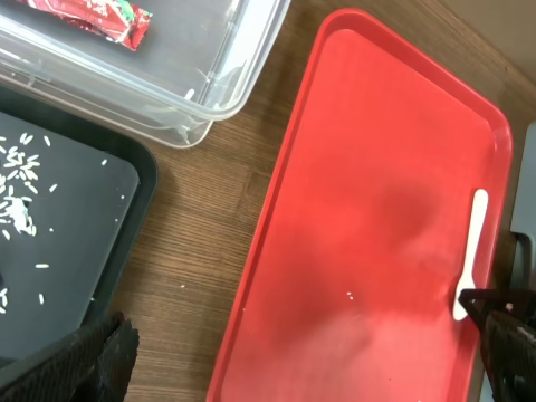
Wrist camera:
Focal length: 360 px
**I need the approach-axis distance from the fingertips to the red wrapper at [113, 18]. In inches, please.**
8.2 in

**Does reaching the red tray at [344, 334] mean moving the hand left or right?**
Right

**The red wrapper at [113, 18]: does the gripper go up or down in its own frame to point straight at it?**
Up

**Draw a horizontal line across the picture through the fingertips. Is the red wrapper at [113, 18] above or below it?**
Above

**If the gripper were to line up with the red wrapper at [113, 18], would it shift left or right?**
Left

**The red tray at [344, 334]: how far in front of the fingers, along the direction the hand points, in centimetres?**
18.7 cm

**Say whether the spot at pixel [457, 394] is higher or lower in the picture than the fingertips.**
Lower

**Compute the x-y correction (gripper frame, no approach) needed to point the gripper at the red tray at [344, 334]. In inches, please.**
1.4 in right, 7.7 in down

